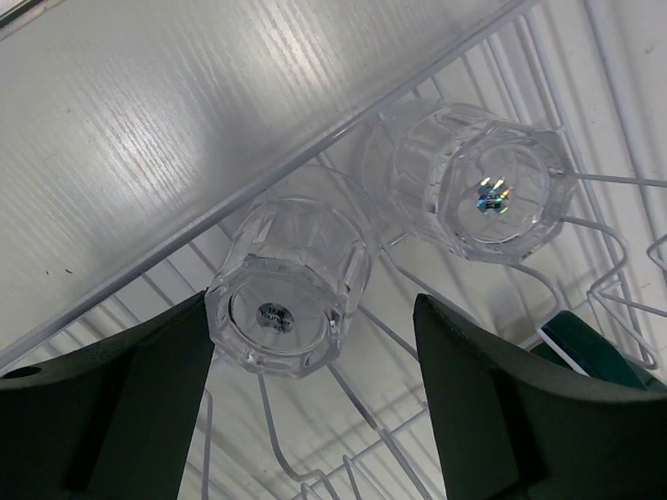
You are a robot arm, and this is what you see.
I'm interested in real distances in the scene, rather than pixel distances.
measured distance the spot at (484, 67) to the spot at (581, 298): 6.6 inches
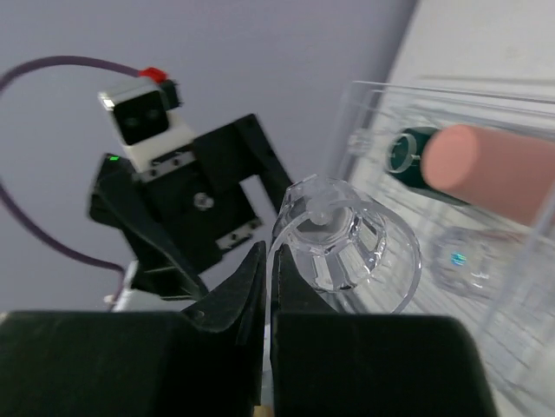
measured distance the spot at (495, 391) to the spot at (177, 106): 17.5 inches
